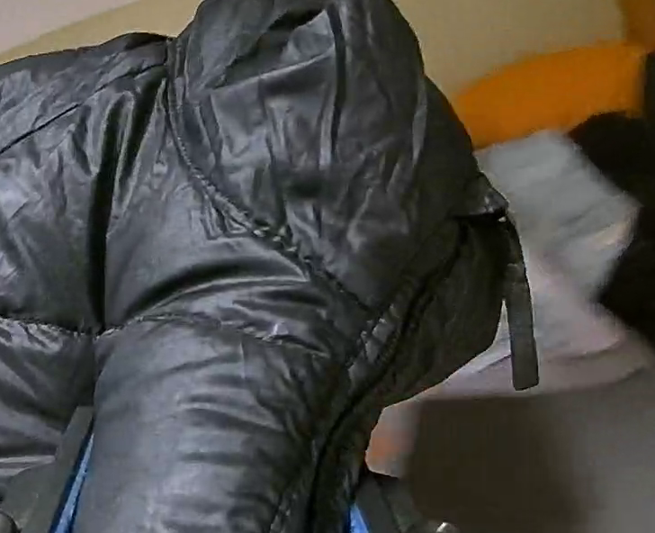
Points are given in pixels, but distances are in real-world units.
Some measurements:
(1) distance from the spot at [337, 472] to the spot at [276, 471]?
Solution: 16 mm.
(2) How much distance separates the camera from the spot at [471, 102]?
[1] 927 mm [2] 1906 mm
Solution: [1] 927 mm
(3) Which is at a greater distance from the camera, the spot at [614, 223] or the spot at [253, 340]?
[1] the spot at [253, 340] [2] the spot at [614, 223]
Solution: [2] the spot at [614, 223]
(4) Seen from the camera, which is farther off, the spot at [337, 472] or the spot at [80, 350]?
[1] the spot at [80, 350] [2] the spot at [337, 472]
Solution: [1] the spot at [80, 350]
